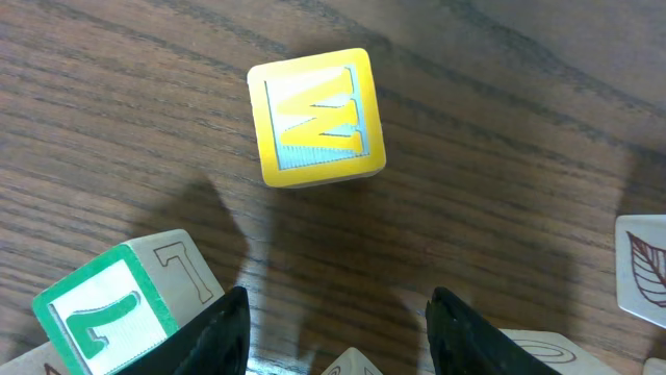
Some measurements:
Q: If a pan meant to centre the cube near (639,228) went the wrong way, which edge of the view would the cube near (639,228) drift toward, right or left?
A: Right.
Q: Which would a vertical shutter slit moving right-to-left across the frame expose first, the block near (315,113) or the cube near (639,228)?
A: The cube.
